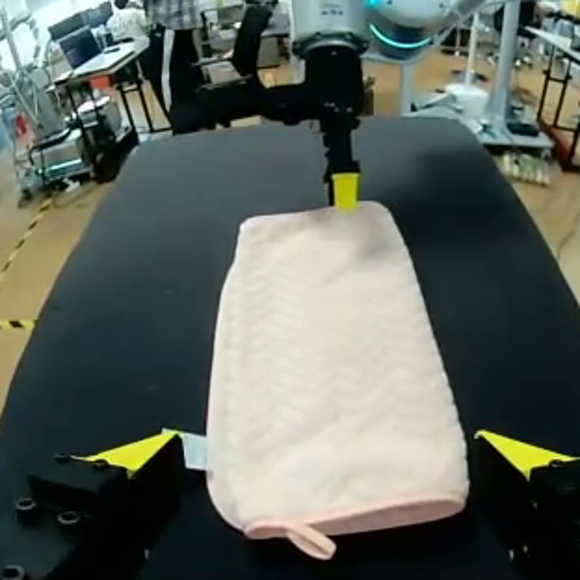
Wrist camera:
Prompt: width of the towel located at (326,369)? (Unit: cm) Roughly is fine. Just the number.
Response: 20

